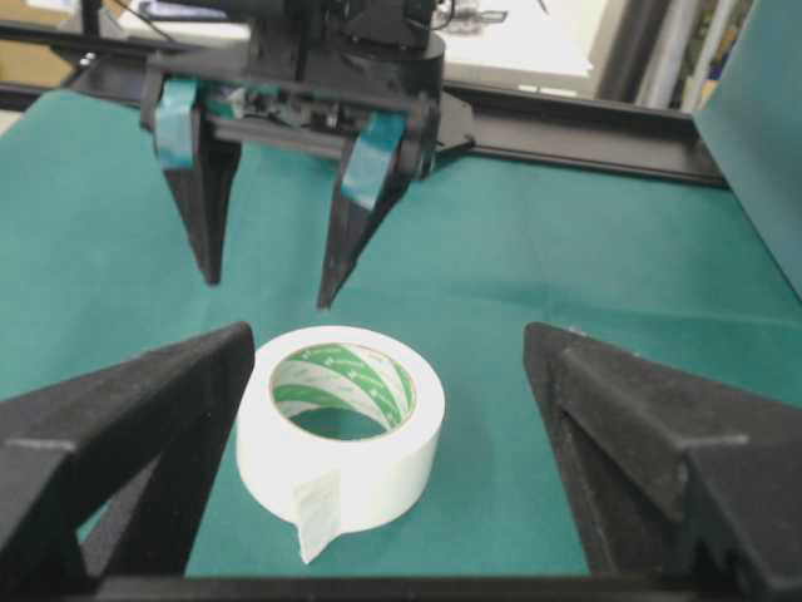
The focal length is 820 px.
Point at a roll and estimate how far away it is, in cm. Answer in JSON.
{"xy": [377, 465], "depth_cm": 39.0}
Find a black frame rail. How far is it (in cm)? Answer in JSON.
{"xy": [577, 119], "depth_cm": 93.5}
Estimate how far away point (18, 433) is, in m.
0.092
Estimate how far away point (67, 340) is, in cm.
50.7
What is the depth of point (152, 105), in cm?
34.2
